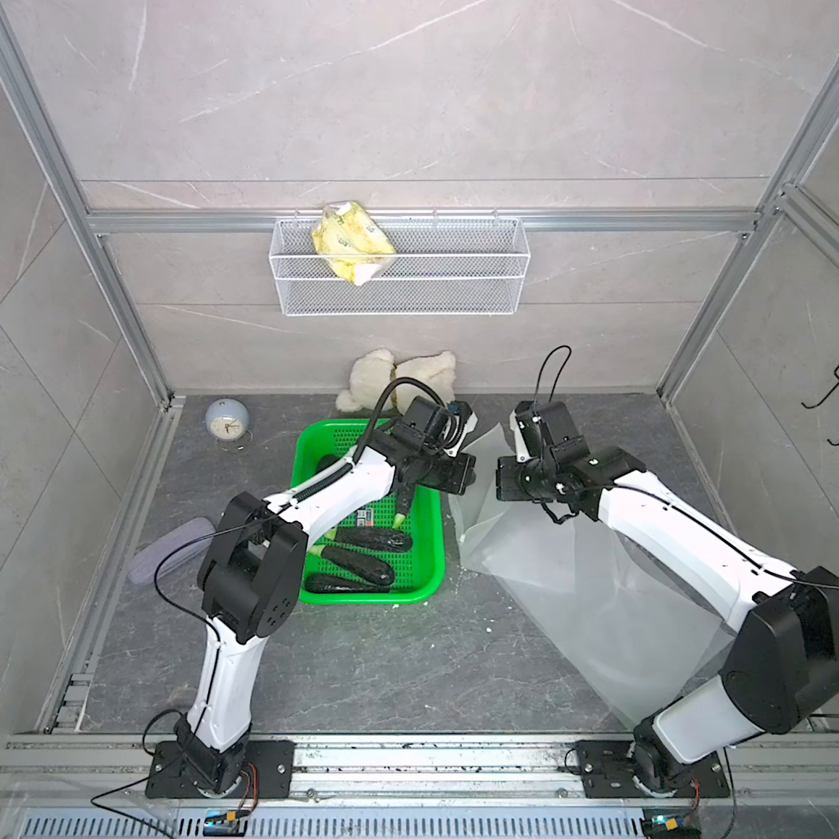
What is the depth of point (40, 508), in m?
0.843
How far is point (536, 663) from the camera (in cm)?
84.9
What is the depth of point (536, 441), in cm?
67.8
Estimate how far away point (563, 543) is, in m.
0.968
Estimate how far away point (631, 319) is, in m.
1.116
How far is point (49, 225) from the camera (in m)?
0.872
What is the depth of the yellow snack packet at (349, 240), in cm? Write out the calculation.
Real size: about 12.2 cm
Edge pixels: (323, 213), (375, 266)
Size in pixels = sqrt((375 - 323)^2 + (266 - 213)^2) = 74 px
Focal length: about 530 px
Distance from the camera = focal length * real size / size in pixels = 530 * 12.2 / 74 = 87.4 cm
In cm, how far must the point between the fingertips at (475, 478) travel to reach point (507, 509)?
9.8
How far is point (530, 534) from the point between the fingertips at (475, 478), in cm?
16.3
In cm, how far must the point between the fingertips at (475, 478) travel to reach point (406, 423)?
22.7
